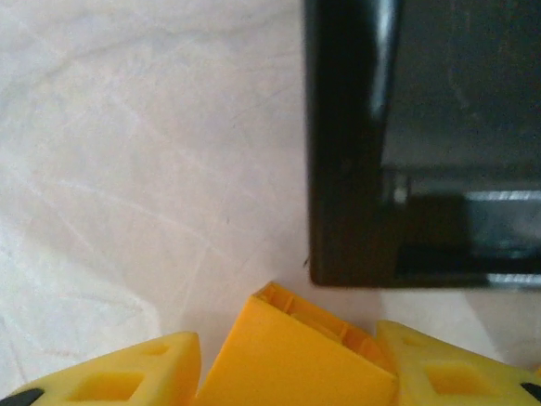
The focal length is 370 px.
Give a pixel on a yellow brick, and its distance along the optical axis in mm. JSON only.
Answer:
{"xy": [280, 353], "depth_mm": 67}

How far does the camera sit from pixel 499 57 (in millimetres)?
99

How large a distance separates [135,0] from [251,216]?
7.9 cm

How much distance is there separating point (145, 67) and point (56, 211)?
0.052 m

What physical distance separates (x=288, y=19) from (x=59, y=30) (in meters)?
0.075

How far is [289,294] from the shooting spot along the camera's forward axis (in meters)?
0.094

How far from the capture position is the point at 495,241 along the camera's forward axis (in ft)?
0.200

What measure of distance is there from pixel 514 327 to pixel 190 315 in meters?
0.086

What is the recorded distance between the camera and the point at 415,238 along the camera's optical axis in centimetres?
6.1

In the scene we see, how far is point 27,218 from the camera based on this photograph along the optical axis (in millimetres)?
112

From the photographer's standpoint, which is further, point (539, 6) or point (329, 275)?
point (539, 6)

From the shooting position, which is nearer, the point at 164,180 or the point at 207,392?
the point at 207,392

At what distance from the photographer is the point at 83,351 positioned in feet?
0.342

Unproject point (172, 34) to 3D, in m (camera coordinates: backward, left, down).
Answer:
(-0.114, 0.031, -0.052)

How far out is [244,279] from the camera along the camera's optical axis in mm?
101

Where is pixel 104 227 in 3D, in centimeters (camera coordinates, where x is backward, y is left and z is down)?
(-10.9, 4.9, 0.7)

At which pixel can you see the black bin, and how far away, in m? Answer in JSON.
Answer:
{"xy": [429, 125], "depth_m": 0.099}

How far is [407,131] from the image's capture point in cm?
9.9
